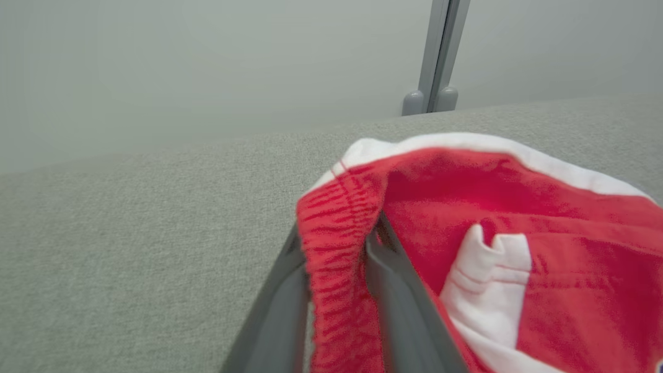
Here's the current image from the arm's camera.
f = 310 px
What depth would a depth sensor at the camera report for the wall at (x=171, y=48)? Use centimetres. Leave out the unit.
47.4
From this vantage point, how far off is the post at (x=444, y=42)? Use centimetres. Leave out the unit.
52.4
Depth check: is the spot at pixel (x=58, y=67) in front of the spot at pixel (x=481, y=78) from the camera's point of view?
yes
distance from camera to the spot at pixel (x=657, y=193)? Use centimetres. Leave out the unit.
18.8
Which sits closer to the camera, the spot at pixel (x=223, y=222) or the spot at pixel (x=199, y=159), in this frame?
spot at pixel (x=223, y=222)
Looking from the camera, how much further away is the spot at pixel (x=65, y=256) than the spot at pixel (x=67, y=346)? Use centimetres. Leave out the unit.
4.3
I need the actual distance from the spot at pixel (x=67, y=346) to the post at (x=444, y=42), not the on-screen one. Use centimetres. Leave out the unit.
60.0
